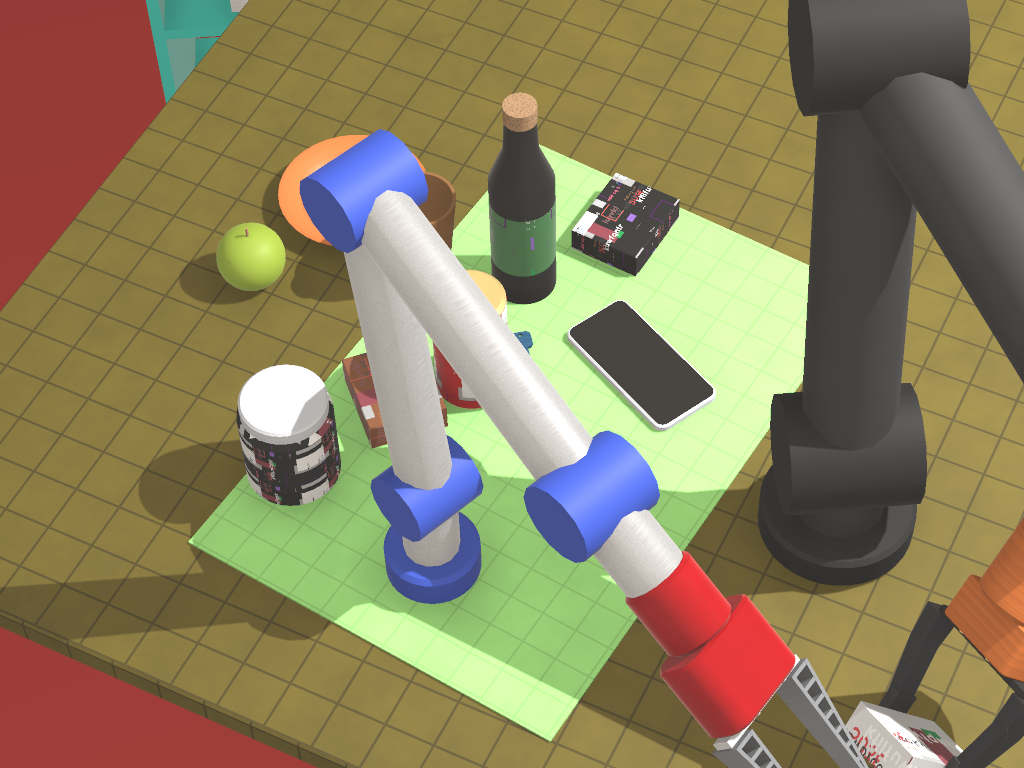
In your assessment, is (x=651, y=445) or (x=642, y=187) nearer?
(x=651, y=445)

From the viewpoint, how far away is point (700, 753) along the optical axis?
73.16 inches

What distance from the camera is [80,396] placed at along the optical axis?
209.0 centimetres

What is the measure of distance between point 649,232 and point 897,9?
22.93 inches

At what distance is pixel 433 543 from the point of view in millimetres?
1901

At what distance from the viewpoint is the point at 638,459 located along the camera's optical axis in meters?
1.540

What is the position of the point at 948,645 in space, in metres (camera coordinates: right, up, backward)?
(0.360, -0.216, -1.914)

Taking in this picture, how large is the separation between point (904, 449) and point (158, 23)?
5.551ft

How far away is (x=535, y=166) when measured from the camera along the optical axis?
201.6 cm

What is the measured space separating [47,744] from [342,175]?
1.529m

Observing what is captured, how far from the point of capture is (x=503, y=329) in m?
1.583

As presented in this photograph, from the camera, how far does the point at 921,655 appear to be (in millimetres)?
1749

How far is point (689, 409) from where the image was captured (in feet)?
6.738

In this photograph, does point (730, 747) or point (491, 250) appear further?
point (491, 250)

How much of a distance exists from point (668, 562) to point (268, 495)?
54.9 cm

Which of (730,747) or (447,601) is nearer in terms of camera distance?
(730,747)

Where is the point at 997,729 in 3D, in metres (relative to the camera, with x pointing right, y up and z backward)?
(0.348, -0.248, -1.664)

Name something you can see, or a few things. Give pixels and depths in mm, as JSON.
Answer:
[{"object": "bottle", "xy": [522, 207], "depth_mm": 2035}, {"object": "phone", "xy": [641, 365], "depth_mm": 2085}]
